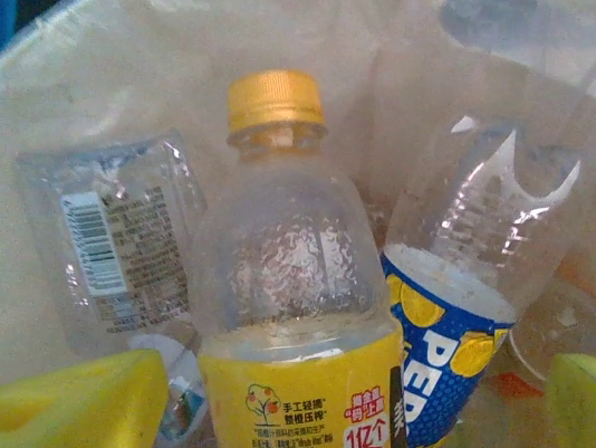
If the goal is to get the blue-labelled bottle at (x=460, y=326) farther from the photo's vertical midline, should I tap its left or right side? left
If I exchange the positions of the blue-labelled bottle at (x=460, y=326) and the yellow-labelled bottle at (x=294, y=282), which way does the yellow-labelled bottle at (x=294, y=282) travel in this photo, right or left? right
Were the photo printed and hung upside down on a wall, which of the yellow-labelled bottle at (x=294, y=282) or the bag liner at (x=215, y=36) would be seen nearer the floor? the bag liner
